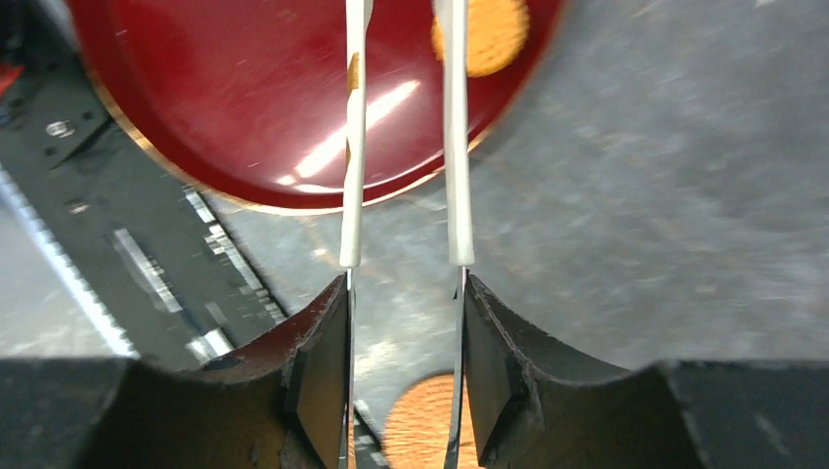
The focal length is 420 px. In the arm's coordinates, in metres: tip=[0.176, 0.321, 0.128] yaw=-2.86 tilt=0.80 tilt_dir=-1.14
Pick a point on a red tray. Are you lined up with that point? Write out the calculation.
Red tray: pixel (225, 107)
Spot straight below the gripper: (438, 243)
Error right in the picture ≈ -0.139 m
Error up in the picture ≈ 0.087 m
Picture right, in the arm's axes = (cos(yaw), sin(yaw)) = (cos(-2.86), sin(-2.86)) = (-0.961, -0.278)
Picture up, in the arm's axes = (-sin(yaw), cos(yaw)) = (0.278, -0.961)
Move = error right × picture right + error up × picture up = -0.139 × (-0.961, -0.278) + 0.087 × (0.278, -0.961) = (0.158, -0.045) m
Goal = tip + move = (0.176, 0.321) + (0.158, -0.045) = (0.334, 0.276) m
Distance to move = √(0.158² + (-0.045)²) = 0.164 m
Lined up (within 0.02 m)? 0.164 ≥ 0.02, so no
